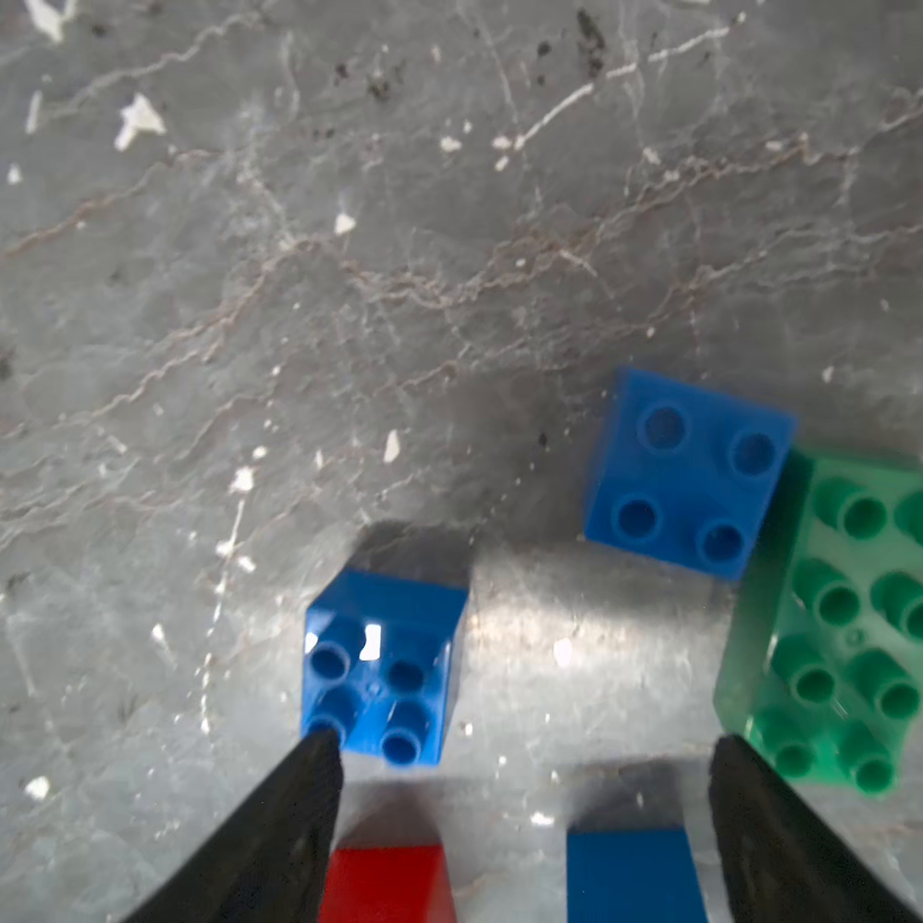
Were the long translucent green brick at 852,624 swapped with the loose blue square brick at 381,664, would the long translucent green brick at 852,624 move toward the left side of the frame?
Yes
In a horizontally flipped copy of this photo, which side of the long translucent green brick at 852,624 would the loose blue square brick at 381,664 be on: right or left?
Right
